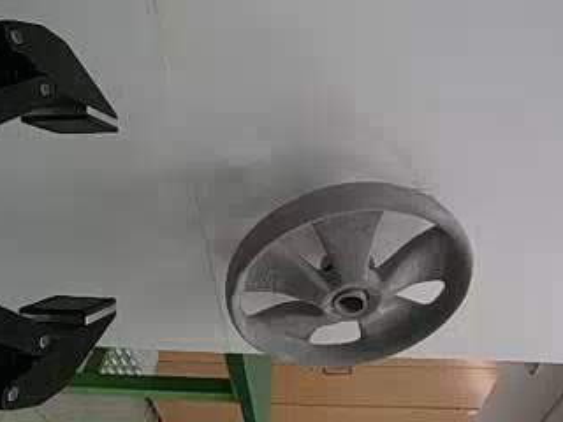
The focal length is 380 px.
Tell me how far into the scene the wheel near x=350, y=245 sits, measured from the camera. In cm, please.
approx. 40.2 centimeters
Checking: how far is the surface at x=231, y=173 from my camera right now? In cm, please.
approx. 47.7 centimeters
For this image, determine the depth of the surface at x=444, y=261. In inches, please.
approx. 16.9 inches
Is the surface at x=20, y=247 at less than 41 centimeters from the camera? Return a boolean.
false
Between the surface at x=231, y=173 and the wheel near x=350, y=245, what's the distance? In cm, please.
approx. 17.7 centimeters
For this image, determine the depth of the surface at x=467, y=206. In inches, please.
approx. 19.3 inches
